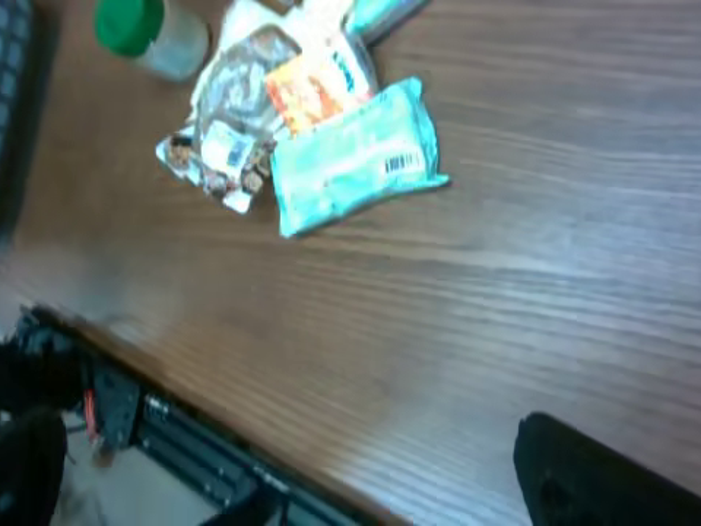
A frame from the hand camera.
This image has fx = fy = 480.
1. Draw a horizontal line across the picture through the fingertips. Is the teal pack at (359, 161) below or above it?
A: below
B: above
B
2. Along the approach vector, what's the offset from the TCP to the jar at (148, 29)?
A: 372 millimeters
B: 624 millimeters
A
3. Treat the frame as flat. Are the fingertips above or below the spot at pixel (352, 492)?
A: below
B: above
B
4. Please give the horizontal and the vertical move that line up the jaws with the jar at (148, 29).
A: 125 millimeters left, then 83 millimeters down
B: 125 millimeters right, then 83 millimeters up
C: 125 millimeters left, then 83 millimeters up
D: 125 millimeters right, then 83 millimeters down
C
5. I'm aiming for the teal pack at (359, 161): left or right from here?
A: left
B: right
B
